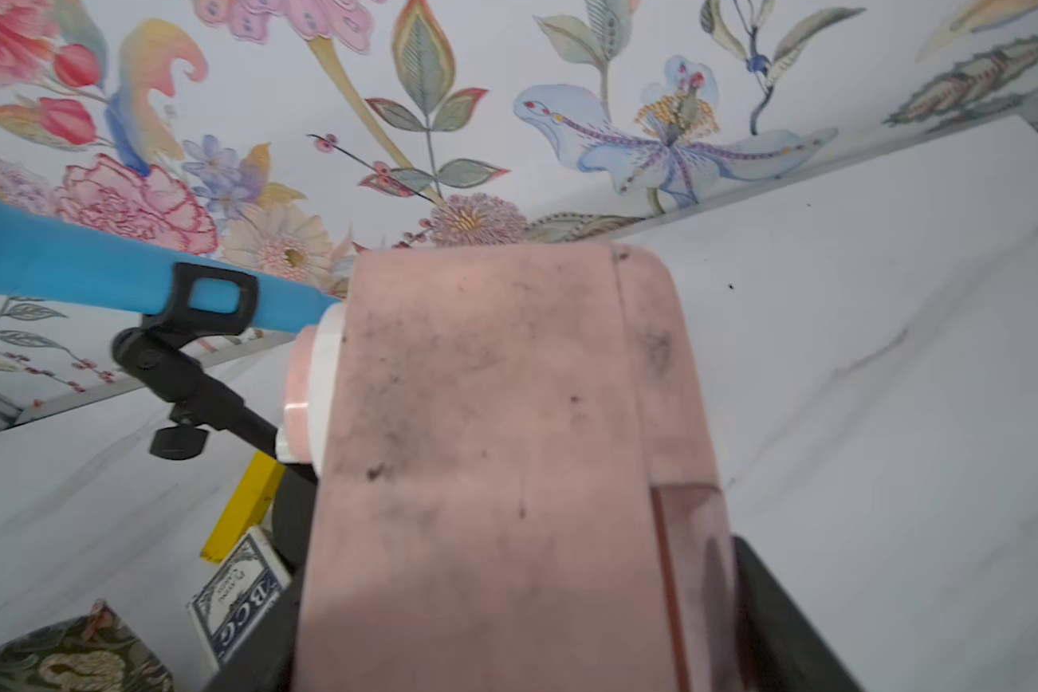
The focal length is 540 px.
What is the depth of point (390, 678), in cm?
6.8
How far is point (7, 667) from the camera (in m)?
0.294
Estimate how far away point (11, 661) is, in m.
0.297
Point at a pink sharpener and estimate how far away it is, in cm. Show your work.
Pixel: (494, 485)
Edge pixels: (314, 512), (727, 510)
Size in the image = sqrt((727 - 314)^2 + (512 - 510)^2) = 413 px
Actual size: about 6.0 cm
Distance = focal length * actual size / size in the image = 540 * 6.0 / 413 = 7.8 cm
